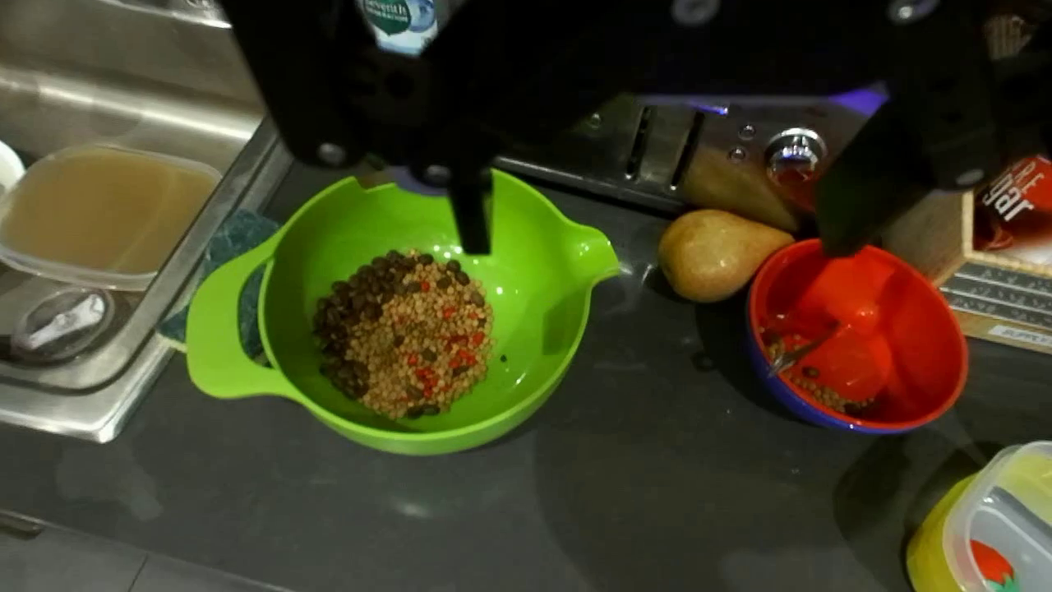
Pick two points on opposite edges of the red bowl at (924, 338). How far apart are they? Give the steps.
Physical size: about 13.2 cm
Opposite edges: (746, 324), (967, 352)
Size in pixels = sqrt((967 - 746)^2 + (352 - 324)^2) = 223 px
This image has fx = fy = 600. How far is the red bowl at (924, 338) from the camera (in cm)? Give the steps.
Distance from the camera = focal length * physical size / size in pixels = 600 * 13.2 / 223 = 35.5 cm
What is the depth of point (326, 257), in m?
0.376
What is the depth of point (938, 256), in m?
0.392
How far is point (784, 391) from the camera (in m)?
0.366
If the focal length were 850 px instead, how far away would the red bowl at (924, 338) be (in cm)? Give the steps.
Distance from the camera = focal length * physical size / size in pixels = 850 * 13.2 / 223 = 50.3 cm
